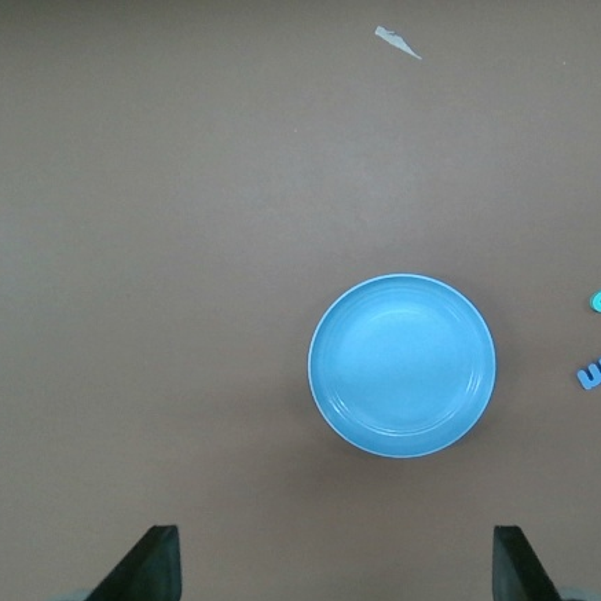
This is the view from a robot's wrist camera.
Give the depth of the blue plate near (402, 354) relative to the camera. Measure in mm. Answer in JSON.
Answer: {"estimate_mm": 579}
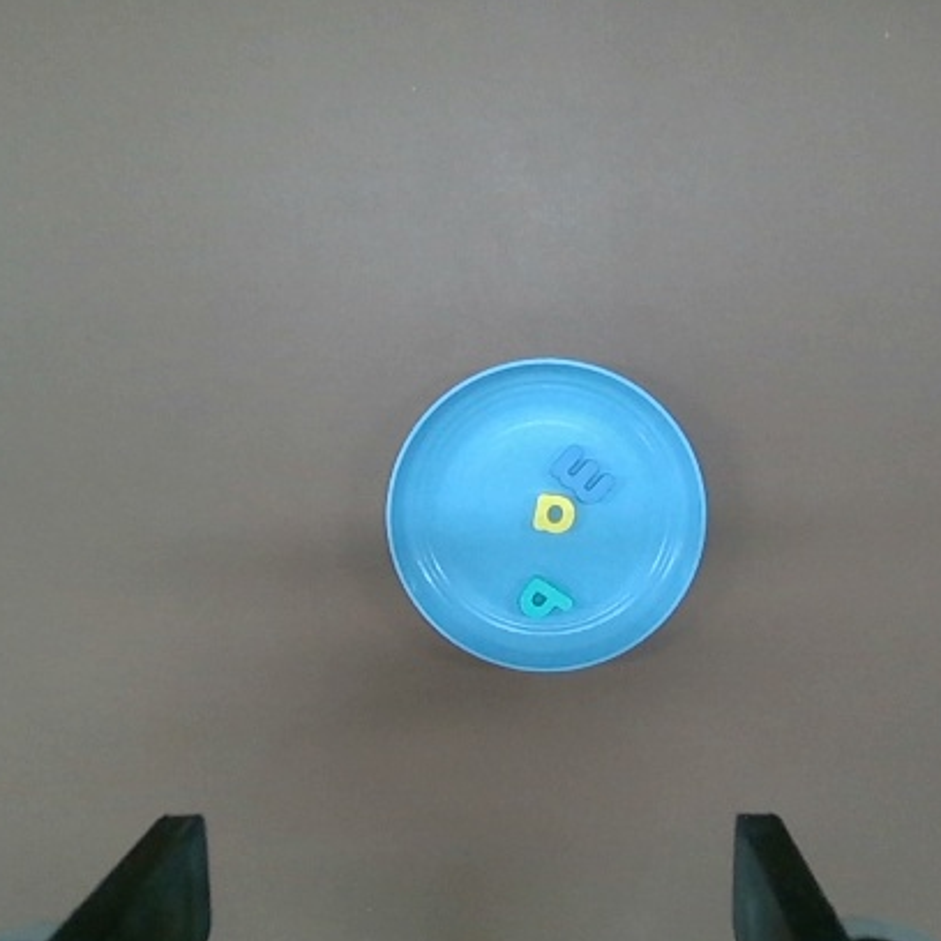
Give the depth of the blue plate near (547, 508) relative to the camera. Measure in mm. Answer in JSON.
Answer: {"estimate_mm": 571}
